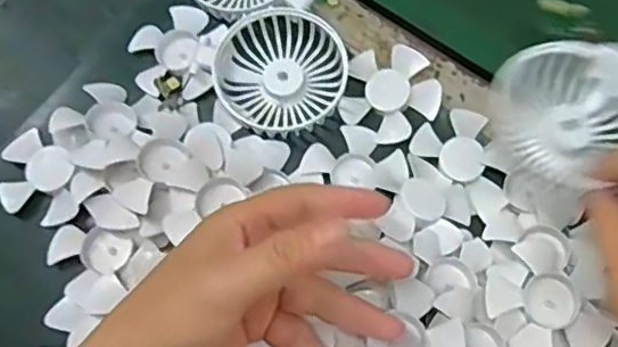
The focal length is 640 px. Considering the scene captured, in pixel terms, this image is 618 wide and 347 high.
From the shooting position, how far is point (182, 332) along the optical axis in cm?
27.7

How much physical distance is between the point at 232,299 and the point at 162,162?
17.8cm

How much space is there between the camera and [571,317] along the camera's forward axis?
0.352m

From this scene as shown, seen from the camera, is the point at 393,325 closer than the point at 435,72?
Yes

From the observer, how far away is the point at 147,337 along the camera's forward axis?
0.924 feet

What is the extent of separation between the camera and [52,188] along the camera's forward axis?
44.4 centimetres

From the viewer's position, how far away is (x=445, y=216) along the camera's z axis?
0.408 metres

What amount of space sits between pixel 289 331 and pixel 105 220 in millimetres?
165

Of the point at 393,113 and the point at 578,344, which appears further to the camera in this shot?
the point at 393,113

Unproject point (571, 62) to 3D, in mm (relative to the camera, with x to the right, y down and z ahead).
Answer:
(153, -64, 353)

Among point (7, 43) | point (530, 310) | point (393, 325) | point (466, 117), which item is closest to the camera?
point (393, 325)

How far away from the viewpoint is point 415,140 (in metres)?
0.436

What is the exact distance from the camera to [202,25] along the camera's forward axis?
1.562 ft

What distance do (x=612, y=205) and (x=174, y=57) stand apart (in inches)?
12.50

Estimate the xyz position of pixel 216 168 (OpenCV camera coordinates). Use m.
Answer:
(-0.058, -0.003, 0.427)

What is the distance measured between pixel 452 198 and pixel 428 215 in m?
0.025

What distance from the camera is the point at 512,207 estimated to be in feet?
1.300

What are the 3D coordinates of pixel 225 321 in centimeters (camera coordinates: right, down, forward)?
(-3.3, 6.1, 27.4)

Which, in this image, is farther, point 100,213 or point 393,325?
point 100,213

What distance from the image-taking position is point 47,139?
458 millimetres

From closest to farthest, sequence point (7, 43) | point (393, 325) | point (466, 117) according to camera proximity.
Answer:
point (393, 325) < point (466, 117) < point (7, 43)

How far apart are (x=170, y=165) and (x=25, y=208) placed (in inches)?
3.91

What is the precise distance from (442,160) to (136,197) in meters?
0.197
